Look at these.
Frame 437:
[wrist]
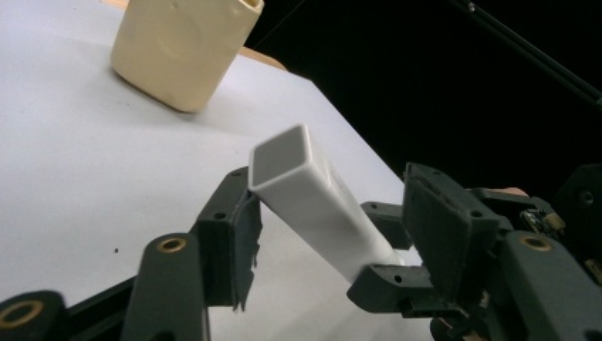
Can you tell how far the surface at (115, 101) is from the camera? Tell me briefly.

Estimated at 22.7 cm.

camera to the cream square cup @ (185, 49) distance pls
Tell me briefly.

Maybe 22.9 cm.

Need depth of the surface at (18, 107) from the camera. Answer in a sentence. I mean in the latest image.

It's about 17.3 cm away.

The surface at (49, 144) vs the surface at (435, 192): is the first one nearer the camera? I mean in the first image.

nope

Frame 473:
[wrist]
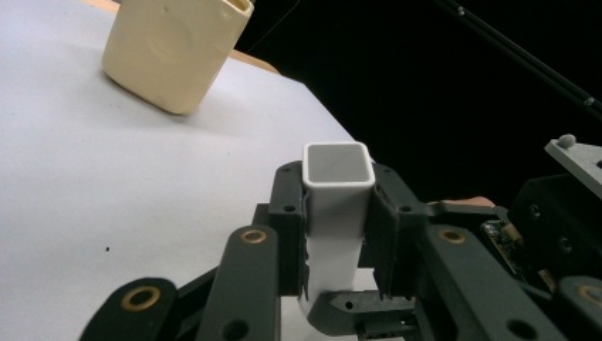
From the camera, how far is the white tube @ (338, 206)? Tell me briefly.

9.4 cm.

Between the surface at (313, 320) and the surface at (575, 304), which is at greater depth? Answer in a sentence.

The surface at (313, 320), it's more distant.

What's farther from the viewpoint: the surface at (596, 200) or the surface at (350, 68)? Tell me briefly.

Looks like the surface at (350, 68).

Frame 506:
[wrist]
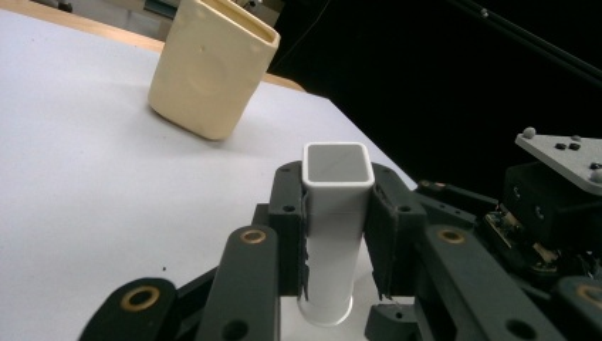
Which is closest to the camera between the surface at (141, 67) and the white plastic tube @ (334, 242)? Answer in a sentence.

Pretty sure it's the white plastic tube @ (334, 242).

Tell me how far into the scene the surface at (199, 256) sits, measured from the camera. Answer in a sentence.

The surface at (199, 256) sits about 19.1 cm away.

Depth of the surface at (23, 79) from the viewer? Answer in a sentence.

It's about 22.3 cm away.

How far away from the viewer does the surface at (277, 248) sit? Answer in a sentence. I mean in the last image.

It's roughly 6.7 cm from the lens.

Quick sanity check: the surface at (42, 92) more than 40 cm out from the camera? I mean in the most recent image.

nope

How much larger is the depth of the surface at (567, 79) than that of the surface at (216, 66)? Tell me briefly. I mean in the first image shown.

Around 53.5 cm deeper.

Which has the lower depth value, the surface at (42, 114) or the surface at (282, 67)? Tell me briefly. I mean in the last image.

Going with the surface at (42, 114).

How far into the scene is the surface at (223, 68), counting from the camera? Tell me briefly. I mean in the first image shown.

Roughly 24.9 cm.

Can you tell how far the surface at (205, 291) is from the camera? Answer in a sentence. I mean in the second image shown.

The surface at (205, 291) sits about 6.7 cm away.

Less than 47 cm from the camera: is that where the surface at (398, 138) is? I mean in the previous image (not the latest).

nope

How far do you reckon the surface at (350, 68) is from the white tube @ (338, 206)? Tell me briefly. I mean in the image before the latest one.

~125.4 cm

